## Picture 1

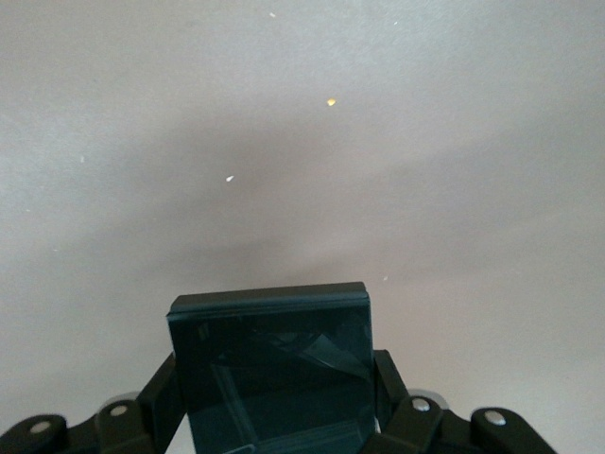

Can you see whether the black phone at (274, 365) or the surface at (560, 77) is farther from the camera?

Between the black phone at (274, 365) and the surface at (560, 77), the more distant from the lens is the surface at (560, 77).

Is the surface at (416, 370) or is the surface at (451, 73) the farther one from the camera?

Of the pair the surface at (416, 370) and the surface at (451, 73), the one farther out is the surface at (416, 370).

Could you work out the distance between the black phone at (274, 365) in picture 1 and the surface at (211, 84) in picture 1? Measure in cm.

The segment joining the black phone at (274, 365) in picture 1 and the surface at (211, 84) in picture 1 has a length of 17.4 cm.

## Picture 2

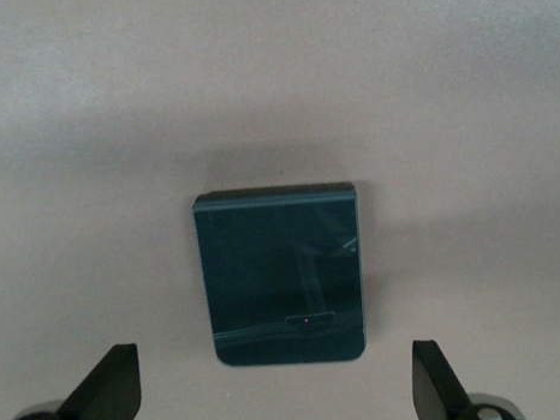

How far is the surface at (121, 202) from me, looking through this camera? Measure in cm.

The surface at (121, 202) lies at roughly 22.1 cm from the camera.

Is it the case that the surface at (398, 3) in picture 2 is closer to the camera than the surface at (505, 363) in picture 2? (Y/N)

Y

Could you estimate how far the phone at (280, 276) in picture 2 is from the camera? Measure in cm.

The depth of the phone at (280, 276) in picture 2 is 20.7 cm.

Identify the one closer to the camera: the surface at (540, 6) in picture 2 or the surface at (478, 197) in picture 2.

Between the surface at (540, 6) in picture 2 and the surface at (478, 197) in picture 2, the one closer to the camera is the surface at (540, 6) in picture 2.

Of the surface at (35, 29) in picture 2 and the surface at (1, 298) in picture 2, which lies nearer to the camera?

From the camera's viewpoint, the closer of the surface at (35, 29) in picture 2 and the surface at (1, 298) in picture 2 is the surface at (35, 29) in picture 2.

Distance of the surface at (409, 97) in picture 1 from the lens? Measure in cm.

The camera is separated from the surface at (409, 97) in picture 1 by 23.2 cm.

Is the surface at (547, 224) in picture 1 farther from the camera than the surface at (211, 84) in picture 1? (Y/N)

Y

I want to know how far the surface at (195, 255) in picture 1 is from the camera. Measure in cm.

The distance between the lens and the surface at (195, 255) in picture 1 is 26.6 cm.

